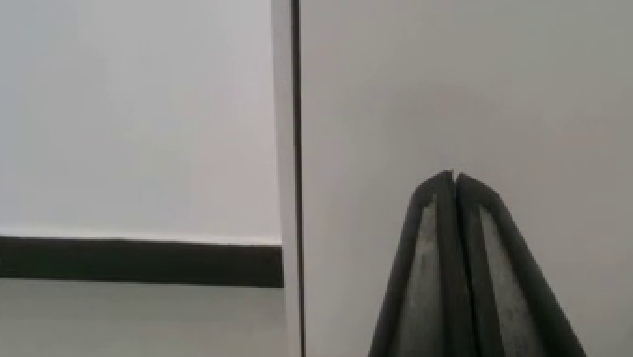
Is the surface at (135, 116) more in the foreground than the surface at (359, 111)?
A: No
B: Yes
A: No
Checking: how far is the surface at (396, 159) from my camera right now?
A: 32 centimetres
B: 47 centimetres
A: 32 centimetres
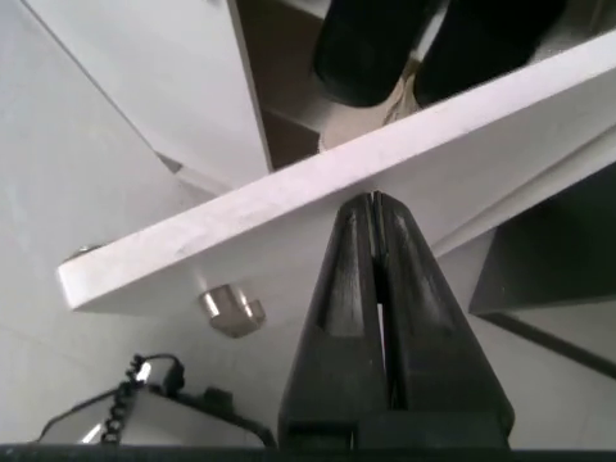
Is the surface at (567, 443) more in the foreground than the surface at (49, 148)?
A: Yes
B: No
A: Yes
Checking: how far is the surface at (51, 78) from my camera right now?
A: 111 centimetres
B: 44 centimetres
C: 70 centimetres
A: 111 centimetres
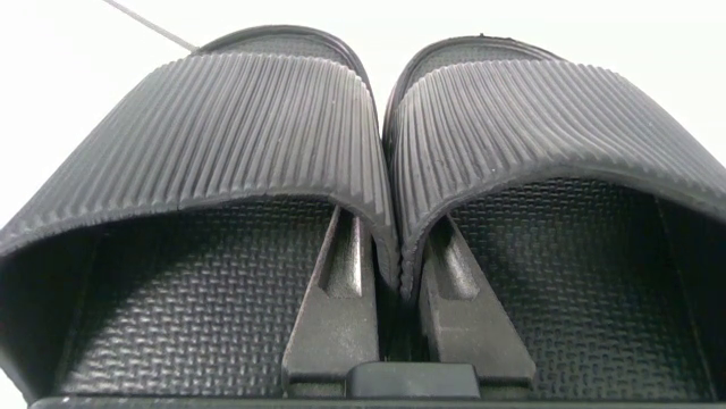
Is the surface at (295, 16) more in the foreground than the surface at (244, 245)?
A: No
B: Yes
A: No
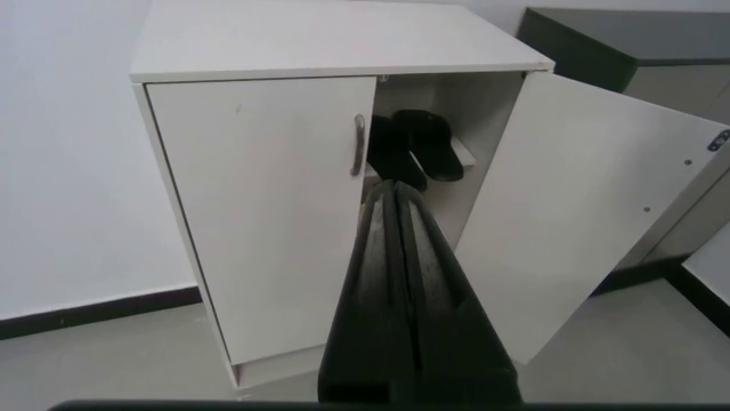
Is the surface at (428, 58) more in the foreground than the pale grey floor located at (102, 365)?
A: Yes
B: No
A: Yes
